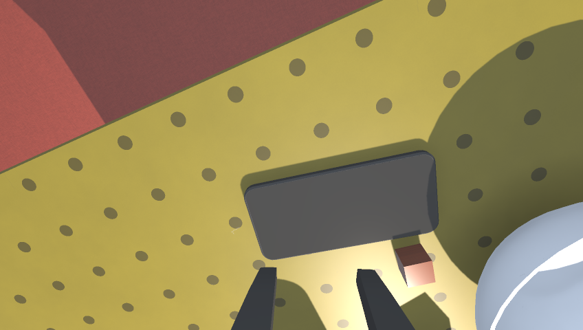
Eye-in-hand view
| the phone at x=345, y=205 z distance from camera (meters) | 0.23 |
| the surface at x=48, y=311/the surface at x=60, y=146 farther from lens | surface at x=48, y=311 |
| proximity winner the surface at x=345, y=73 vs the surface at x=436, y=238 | surface at x=345, y=73 |
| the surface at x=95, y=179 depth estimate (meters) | 0.24 |
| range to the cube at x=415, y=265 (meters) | 0.23 |
